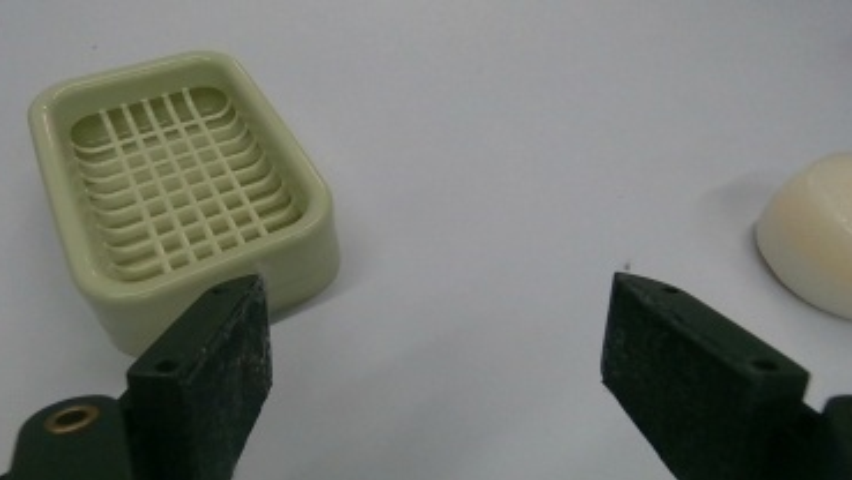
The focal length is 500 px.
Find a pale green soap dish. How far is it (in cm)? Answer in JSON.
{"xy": [183, 192], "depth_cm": 19.0}
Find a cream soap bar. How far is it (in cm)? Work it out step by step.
Position in the image: (827, 236)
Edge pixels: (813, 162), (813, 305)
Apparent size = 305 - 162 = 143 px
Real size ≈ 5.6 cm
Depth = focal length * real size / apparent size = 500 * 5.6 / 143 = 19.6 cm
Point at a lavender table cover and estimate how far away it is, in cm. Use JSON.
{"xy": [497, 139], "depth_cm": 24.5}
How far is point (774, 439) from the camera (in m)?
0.068
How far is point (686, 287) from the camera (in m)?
0.197
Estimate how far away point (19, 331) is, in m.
0.171
